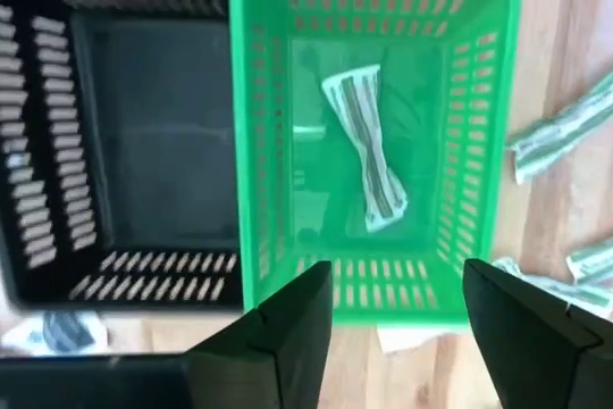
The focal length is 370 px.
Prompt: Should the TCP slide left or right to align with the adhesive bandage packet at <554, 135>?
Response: Right.

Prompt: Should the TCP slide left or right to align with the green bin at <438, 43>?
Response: Right.

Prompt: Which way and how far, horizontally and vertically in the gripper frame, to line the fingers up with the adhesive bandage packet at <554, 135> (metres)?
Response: 0.097 metres to the right / 0.024 metres up.

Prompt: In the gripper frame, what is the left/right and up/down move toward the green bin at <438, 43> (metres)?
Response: 0.030 metres to the right / 0.071 metres up.

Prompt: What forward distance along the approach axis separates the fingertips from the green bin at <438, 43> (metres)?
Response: 0.113 metres.

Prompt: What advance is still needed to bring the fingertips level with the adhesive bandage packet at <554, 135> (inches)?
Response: 4.3 inches.

